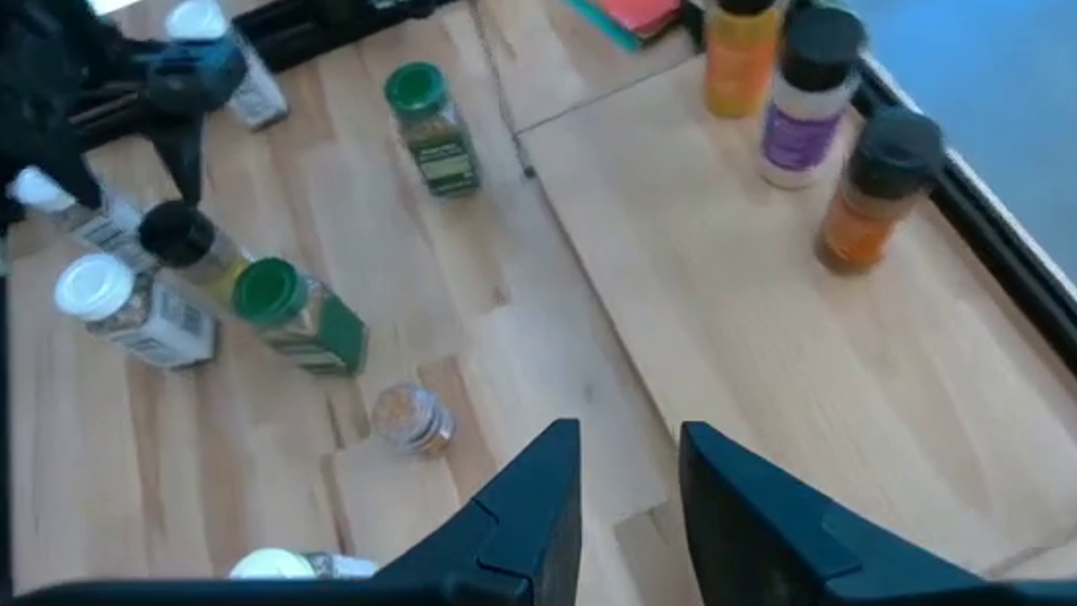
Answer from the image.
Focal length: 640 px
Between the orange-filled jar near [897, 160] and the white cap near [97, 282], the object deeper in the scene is the white cap.
